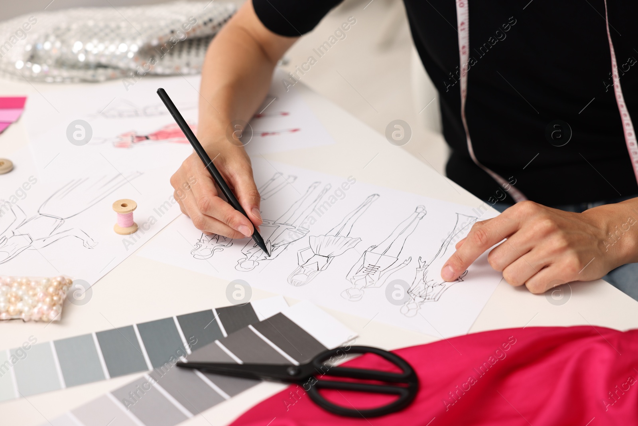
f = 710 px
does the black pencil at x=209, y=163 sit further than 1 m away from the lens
no
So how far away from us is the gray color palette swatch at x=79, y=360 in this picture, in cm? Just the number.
47.3
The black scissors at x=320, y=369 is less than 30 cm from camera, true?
no
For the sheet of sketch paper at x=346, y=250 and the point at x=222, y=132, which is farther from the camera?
point at x=222, y=132
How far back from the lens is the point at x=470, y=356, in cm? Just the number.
47.5
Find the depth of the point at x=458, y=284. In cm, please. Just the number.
53.1
